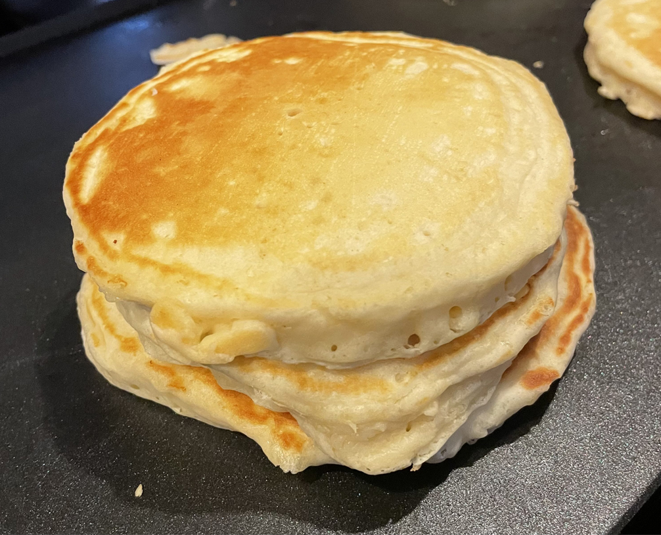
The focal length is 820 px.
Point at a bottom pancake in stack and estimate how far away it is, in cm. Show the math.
Pixel: (379, 389)
Edges: (110, 381), (573, 349)
Span in pixels = √((573 - 110)² + (381 - 349)²) = 464 px
Physical span ≈ 11.1 cm
Distance from the camera = focal length × physical span / span in pixels = 820 × 11.1 / 464 = 19.6 cm
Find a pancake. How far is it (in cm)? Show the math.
Pixel: (284, 430)
Edges: (113, 382), (569, 358)
Span in pixels = √((569 - 113)² + (382 - 358)²) = 457 px
Physical span ≈ 11.8 cm
Distance from the camera = focal length × physical span / span in pixels = 820 × 11.8 / 457 = 21.2 cm
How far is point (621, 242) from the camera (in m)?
0.249
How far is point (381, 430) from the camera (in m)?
0.186
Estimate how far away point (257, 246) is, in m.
0.180
